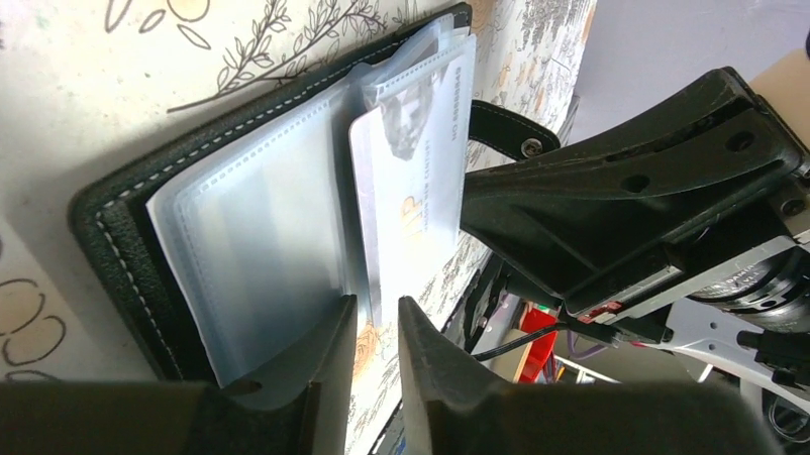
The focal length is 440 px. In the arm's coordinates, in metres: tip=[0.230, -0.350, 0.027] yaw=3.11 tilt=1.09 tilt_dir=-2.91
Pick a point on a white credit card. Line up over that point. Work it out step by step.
White credit card: at (409, 135)
Going straight down, the gripper lands at: (370, 298)
Error right in the image: about 0.015 m
Error up in the image: about 0.055 m
Image right, in the arm's axes = (cos(yaw), sin(yaw)) = (cos(3.11), sin(3.11)) = (-1.000, 0.032)
Image up, in the arm's axes = (-sin(yaw), cos(yaw)) = (-0.032, -1.000)
Move = error right * image right + error up * image up = 0.015 * (-1.000, 0.032) + 0.055 * (-0.032, -1.000) = (-0.017, -0.055) m
Target = tip + move = (0.230, -0.350) + (-0.017, -0.055) = (0.213, -0.405) m
Length of the move = sqrt((-0.017)^2 + (-0.055)^2) = 0.058 m
Lined up before moving (within 0.02 m)? 0.058 >= 0.02, so no
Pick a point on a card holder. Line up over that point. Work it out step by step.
Card holder: at (109, 217)
Going straight down, the gripper lands at: (370, 298)
Error right in the image: about -0.065 m
Error up in the image: about 0.068 m
Image right, in the arm's axes = (cos(yaw), sin(yaw)) = (cos(3.11), sin(3.11)) = (-1.000, 0.032)
Image up, in the arm's axes = (-sin(yaw), cos(yaw)) = (-0.032, -1.000)
Move = error right * image right + error up * image up = -0.065 * (-1.000, 0.032) + 0.068 * (-0.032, -1.000) = (0.063, -0.070) m
Target = tip + move = (0.230, -0.350) + (0.063, -0.070) = (0.293, -0.420) m
Length of the move = sqrt(0.063^2 + (-0.070)^2) = 0.094 m
Lined up before moving (within 0.02 m)? 0.094 >= 0.02, so no
